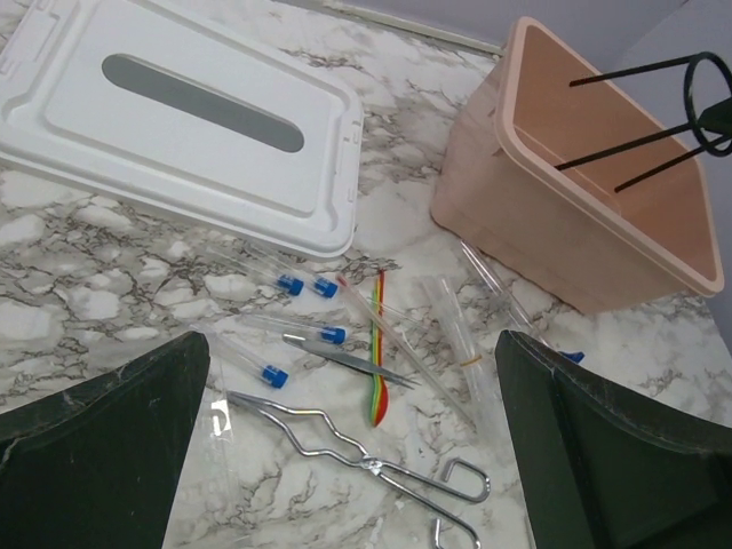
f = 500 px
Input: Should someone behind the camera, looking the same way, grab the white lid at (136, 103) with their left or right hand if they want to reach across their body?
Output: right
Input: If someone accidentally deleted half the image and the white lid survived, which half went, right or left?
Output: right
